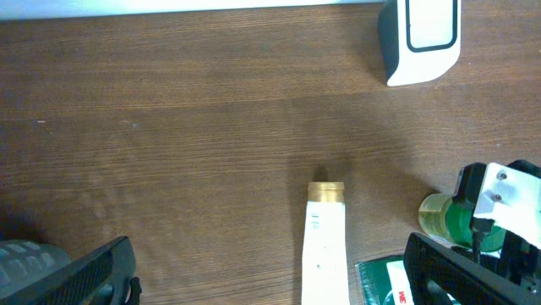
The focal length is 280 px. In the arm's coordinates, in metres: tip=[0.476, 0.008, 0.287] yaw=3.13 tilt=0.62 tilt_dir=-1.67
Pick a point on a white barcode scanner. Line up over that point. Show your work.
White barcode scanner: at (419, 22)
Where the gripper would land: (256, 210)
Error right in the image ≈ 0.208 m
Error up in the image ≈ 0.246 m
Image right, in the arm's axes = (cos(yaw), sin(yaw)) = (cos(3.13), sin(3.13)) = (-1.000, 0.012)
Image up, in the arm's axes = (-sin(yaw), cos(yaw)) = (-0.012, -1.000)
Move = error right × image right + error up × image up = 0.208 × (-1.000, 0.012) + 0.246 × (-0.012, -1.000) = (-0.211, -0.244) m
New position = tip + move = (0.476, 0.008) + (-0.211, -0.244) = (0.265, -0.236) m
Length of the move = √((-0.211)² + (-0.244)²) = 0.323 m
Lined up already (within 0.02 m)? 0.323 ≥ 0.02, so no
